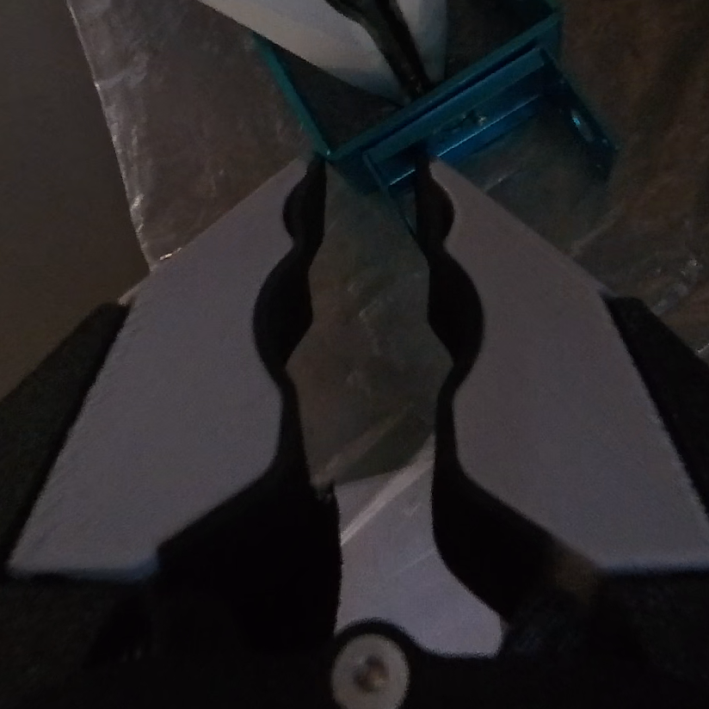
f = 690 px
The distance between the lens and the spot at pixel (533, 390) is 8 cm.
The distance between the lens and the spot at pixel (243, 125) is 17 cm.
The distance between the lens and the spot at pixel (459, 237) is 11 cm.
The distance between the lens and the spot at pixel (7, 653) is 6 cm.
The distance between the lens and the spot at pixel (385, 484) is 15 cm.
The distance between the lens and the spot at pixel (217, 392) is 8 cm.
